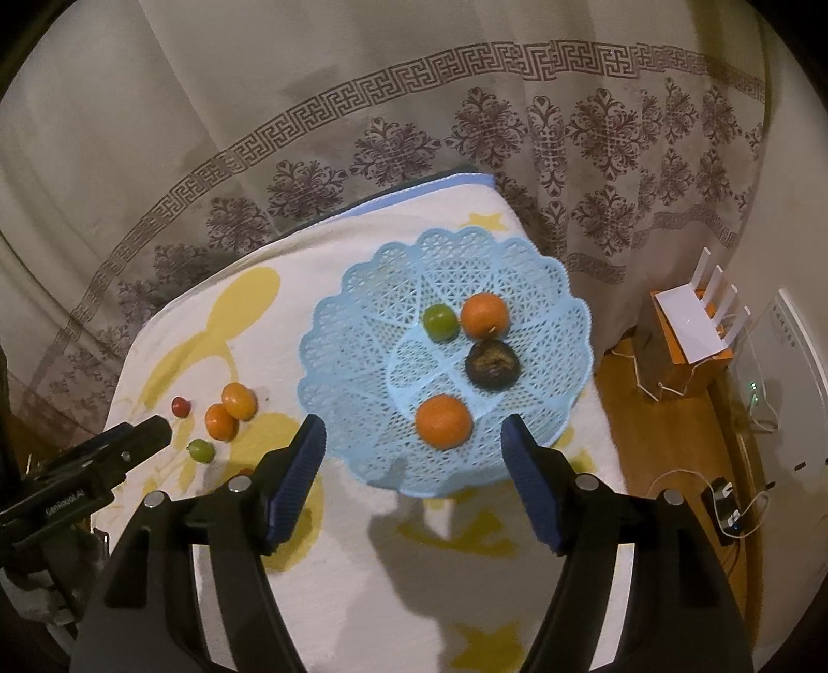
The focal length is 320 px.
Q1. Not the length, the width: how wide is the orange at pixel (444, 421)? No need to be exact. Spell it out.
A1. Four centimetres.

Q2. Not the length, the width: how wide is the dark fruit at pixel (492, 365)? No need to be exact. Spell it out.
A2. Four centimetres.

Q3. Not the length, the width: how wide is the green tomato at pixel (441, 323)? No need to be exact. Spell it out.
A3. Three centimetres.

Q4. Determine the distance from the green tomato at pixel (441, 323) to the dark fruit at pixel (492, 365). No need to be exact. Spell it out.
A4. Six centimetres.

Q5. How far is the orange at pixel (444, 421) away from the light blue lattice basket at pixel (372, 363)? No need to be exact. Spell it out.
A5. Ten centimetres.

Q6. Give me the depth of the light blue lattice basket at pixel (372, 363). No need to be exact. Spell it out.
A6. Twenty-eight centimetres.

